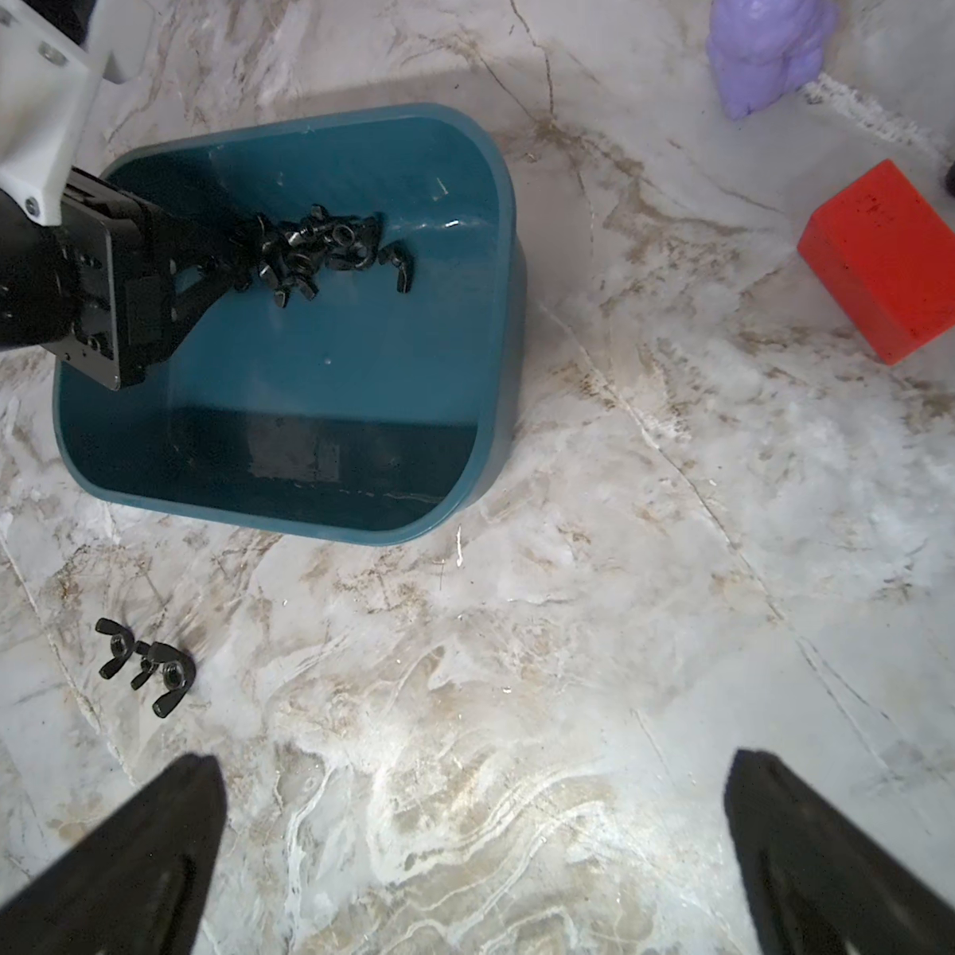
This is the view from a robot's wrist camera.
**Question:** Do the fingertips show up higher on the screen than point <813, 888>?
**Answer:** yes

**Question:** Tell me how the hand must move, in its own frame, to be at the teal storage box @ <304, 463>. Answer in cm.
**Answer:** 9.7 cm to the left, 3.8 cm down, 20.2 cm forward

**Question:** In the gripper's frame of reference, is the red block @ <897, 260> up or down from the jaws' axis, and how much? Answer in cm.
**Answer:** 6.7 cm up

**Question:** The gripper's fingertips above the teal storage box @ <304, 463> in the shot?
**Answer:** no

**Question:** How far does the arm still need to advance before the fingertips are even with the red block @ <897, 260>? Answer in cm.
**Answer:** 13.0 cm

